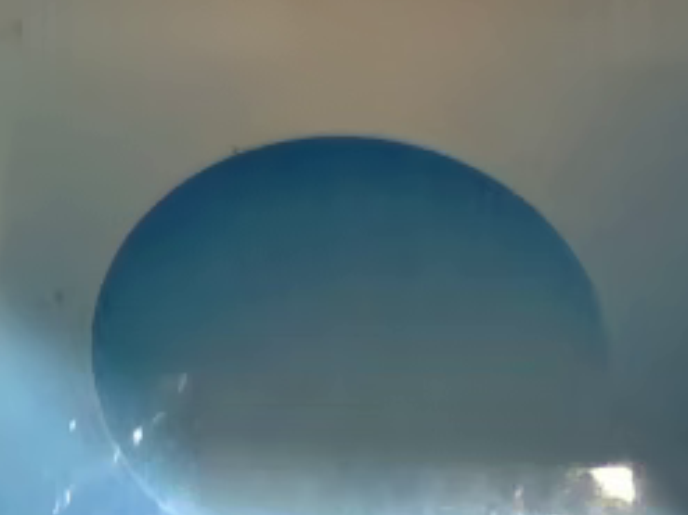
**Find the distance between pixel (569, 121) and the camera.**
6.1 cm.

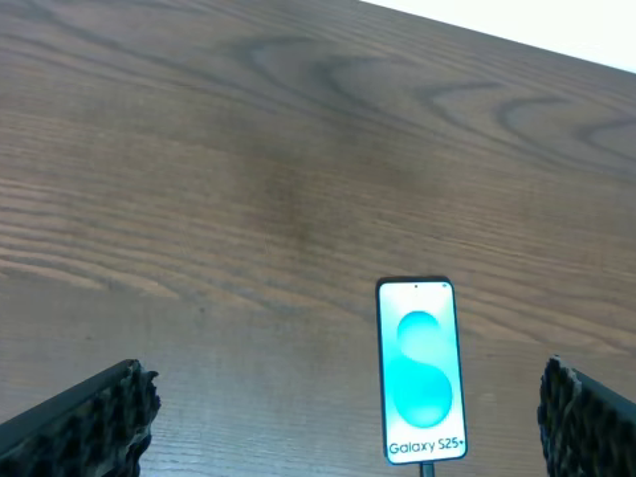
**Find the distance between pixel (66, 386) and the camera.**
35.1 cm.

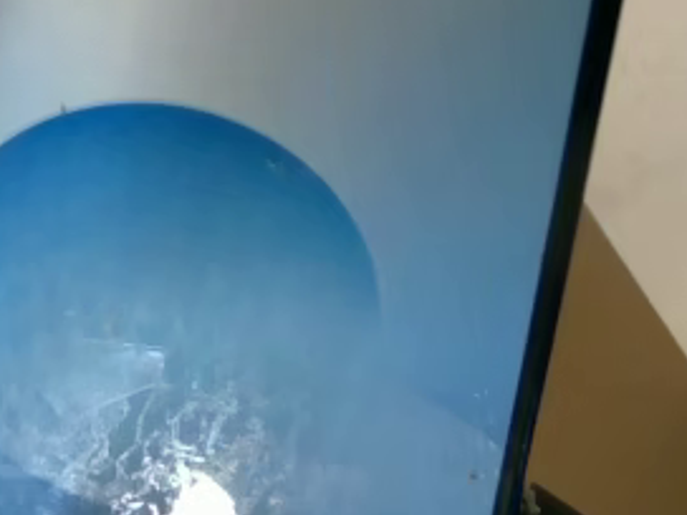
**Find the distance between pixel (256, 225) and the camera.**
7.3 cm.

